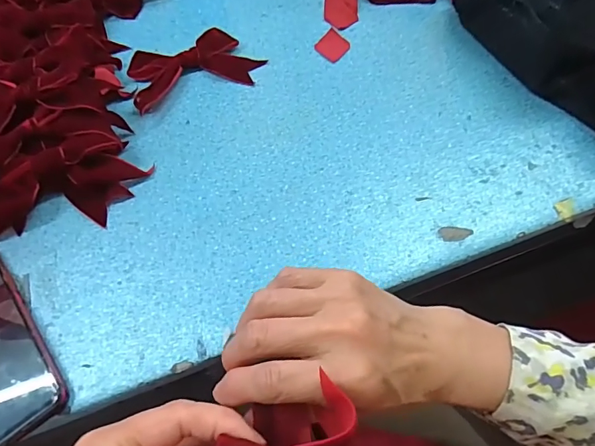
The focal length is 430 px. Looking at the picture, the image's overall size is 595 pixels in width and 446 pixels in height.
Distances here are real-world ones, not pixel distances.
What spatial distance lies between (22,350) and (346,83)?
36.8 cm

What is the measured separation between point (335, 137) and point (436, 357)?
0.238 metres

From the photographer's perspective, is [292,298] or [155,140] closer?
[292,298]

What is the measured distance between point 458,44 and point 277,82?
20.3 centimetres

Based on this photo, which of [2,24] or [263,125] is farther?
[2,24]

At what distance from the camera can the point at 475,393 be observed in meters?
0.237

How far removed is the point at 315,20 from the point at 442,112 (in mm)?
186

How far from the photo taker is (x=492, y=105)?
42.0 centimetres

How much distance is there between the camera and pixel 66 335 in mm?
326

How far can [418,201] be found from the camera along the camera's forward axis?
0.370 m

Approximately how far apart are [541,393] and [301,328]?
141 mm

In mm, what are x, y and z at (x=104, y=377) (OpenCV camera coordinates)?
(-139, 112, 309)

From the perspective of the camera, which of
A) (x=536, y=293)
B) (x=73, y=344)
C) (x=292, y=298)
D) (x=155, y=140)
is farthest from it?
(x=536, y=293)

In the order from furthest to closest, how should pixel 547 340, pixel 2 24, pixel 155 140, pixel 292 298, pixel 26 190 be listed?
pixel 2 24 > pixel 155 140 > pixel 26 190 > pixel 547 340 > pixel 292 298

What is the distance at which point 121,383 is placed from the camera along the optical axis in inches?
12.06

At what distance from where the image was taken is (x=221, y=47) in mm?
467

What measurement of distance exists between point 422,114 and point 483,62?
103 millimetres

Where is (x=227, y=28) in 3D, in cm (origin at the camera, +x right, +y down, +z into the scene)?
(-8.1, -22.4, 49.6)

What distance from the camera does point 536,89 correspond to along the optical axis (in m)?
0.415

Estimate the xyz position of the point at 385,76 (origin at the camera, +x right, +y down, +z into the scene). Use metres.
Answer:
(0.091, -0.152, 0.446)

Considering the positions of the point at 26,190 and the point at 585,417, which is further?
the point at 26,190

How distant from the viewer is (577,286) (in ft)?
3.164

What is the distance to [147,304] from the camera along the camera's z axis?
33.5 cm
